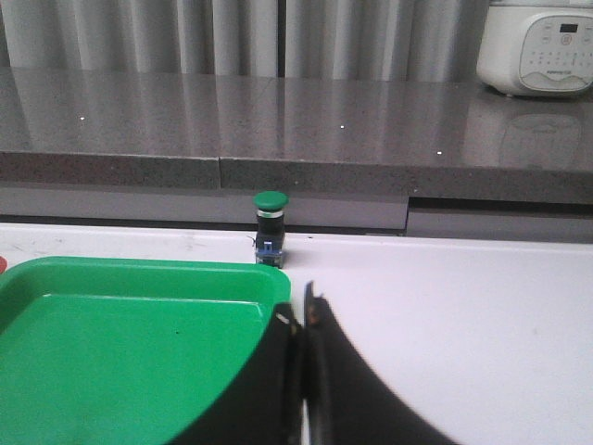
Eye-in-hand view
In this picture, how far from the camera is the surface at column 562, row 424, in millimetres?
About 316 millimetres
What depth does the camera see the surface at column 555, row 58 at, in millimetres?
About 829 millimetres
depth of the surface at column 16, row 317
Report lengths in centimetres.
About 40.4 centimetres
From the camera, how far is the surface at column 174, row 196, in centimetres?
About 55.7 centimetres
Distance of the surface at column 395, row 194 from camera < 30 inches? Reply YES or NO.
YES
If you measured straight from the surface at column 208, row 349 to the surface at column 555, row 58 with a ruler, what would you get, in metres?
About 0.806 metres
